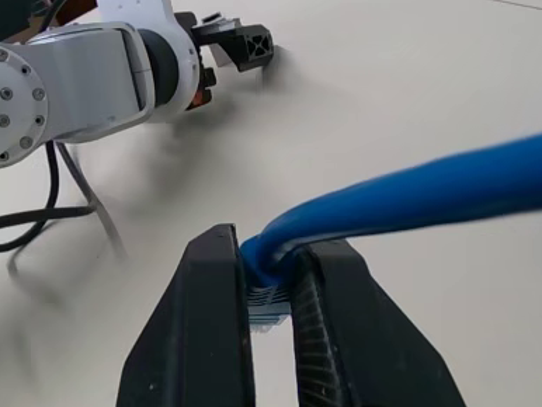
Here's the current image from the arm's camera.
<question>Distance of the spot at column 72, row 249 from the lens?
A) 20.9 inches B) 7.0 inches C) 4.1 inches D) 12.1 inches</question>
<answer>D)</answer>
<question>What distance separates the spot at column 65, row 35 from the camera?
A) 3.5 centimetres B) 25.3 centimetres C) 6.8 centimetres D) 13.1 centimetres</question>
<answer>B)</answer>
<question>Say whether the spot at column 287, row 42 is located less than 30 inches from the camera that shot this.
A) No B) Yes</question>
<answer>B)</answer>
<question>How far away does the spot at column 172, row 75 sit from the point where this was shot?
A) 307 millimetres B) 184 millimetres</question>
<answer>A)</answer>
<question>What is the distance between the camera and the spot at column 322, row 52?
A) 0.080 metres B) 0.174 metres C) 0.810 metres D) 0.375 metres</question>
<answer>D)</answer>
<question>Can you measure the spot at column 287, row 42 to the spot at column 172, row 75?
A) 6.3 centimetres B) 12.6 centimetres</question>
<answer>B)</answer>
